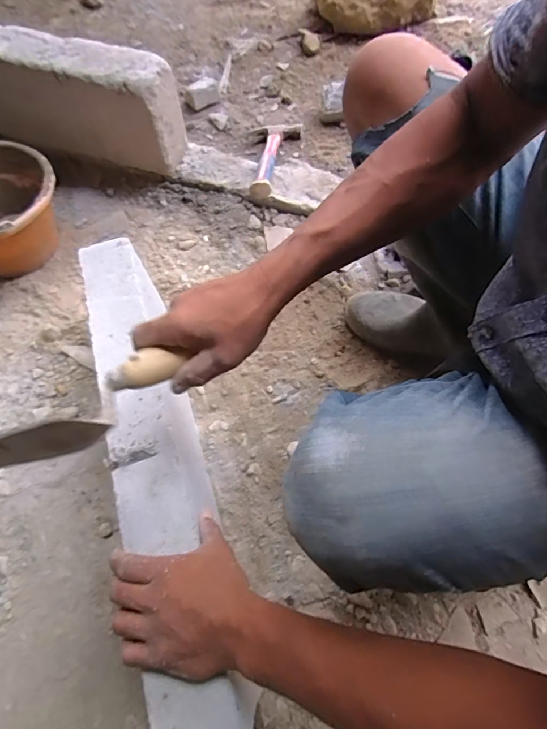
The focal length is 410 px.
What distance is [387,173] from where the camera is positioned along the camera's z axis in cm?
34.5

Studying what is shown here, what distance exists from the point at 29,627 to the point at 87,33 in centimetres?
146.4

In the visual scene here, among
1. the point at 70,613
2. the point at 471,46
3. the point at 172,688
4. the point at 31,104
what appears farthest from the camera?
the point at 471,46

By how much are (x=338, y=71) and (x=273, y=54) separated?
0.19 meters

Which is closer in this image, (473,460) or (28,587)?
(473,460)

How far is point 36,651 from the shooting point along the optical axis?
573 millimetres

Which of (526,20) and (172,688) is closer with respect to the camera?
(526,20)

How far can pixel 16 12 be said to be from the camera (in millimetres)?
1143

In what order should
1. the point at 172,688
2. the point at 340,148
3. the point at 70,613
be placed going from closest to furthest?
the point at 172,688
the point at 70,613
the point at 340,148

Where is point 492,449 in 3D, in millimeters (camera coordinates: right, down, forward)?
(155, 59, 298)

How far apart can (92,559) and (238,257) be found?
0.57m

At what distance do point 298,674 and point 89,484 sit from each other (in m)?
0.44

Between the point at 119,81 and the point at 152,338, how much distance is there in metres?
0.59

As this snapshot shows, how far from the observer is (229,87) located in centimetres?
105.9

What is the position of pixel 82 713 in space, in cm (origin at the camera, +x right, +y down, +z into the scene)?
(-23.9, 43.6, 54.8)

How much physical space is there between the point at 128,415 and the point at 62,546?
11.04 inches

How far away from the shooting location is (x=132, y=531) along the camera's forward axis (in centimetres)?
43.9

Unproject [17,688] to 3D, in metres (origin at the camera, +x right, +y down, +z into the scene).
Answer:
(-0.329, 0.413, 0.557)

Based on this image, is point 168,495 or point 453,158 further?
point 168,495

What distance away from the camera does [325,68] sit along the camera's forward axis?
107.3 cm

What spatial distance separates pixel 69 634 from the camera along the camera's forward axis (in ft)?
1.90

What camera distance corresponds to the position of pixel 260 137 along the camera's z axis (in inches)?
37.39

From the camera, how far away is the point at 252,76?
1075mm
